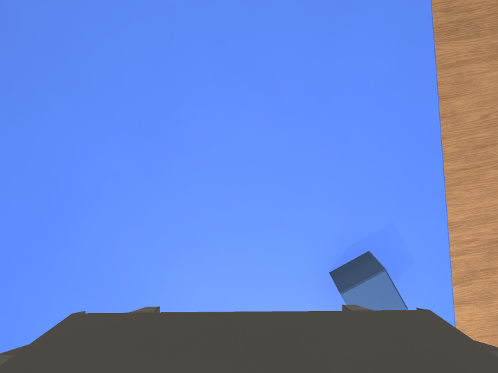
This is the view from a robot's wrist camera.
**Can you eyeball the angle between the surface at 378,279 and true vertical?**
about 89 deg

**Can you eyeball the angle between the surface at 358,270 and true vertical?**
about 0 deg

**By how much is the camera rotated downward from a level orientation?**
about 80 deg

